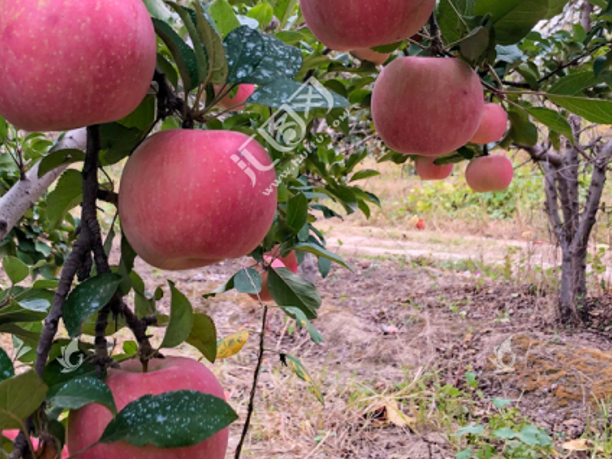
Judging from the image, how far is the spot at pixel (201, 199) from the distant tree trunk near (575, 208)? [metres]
The distance is about 2.638 metres.
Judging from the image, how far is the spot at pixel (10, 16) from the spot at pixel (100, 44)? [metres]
The distance is about 0.044 metres.
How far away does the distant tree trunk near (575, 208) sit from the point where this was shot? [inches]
About 117.0 inches from the camera.
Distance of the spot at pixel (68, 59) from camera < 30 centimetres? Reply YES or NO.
NO
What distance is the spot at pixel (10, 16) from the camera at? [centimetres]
That's 44.3 centimetres.
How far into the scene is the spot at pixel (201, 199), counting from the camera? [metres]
Estimated at 0.526 metres.
